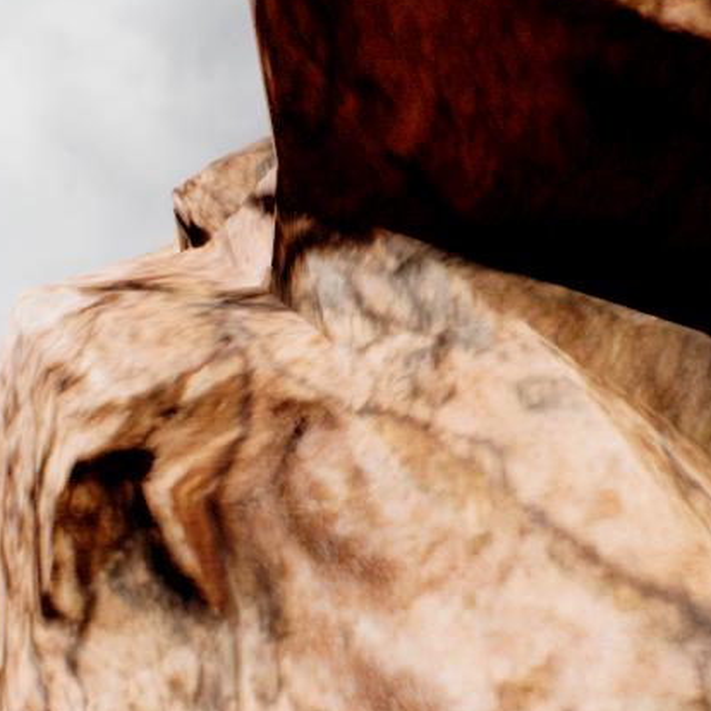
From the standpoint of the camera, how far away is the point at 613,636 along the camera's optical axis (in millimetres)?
2534

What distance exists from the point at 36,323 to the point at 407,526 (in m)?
4.91

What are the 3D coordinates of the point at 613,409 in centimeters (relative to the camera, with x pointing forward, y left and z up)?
(345, -164, -34)

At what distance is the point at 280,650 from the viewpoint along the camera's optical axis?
359cm

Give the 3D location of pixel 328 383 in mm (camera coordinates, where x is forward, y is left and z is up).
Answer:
(4397, 208, -230)

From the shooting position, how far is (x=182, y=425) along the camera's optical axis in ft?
14.0

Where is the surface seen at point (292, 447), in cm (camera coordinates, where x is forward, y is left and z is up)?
(394, 45, -66)

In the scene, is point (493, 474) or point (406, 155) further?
point (406, 155)

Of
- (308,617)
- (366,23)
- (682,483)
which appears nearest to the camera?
(682,483)

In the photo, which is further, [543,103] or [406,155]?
[406,155]

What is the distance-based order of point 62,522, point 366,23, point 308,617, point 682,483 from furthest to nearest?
point 62,522 > point 366,23 > point 308,617 > point 682,483

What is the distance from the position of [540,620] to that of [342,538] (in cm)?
123

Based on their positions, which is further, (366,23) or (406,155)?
(406,155)

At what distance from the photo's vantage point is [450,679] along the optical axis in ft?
9.63

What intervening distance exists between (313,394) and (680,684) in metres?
2.87

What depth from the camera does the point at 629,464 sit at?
2.97 metres

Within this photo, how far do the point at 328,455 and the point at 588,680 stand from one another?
200 centimetres

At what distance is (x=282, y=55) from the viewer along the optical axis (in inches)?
168

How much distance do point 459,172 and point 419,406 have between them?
1.89 metres

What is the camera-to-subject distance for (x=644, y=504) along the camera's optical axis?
2824mm

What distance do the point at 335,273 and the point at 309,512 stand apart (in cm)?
214

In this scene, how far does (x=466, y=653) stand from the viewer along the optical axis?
2.91m

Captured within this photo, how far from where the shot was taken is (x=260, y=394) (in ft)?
14.5
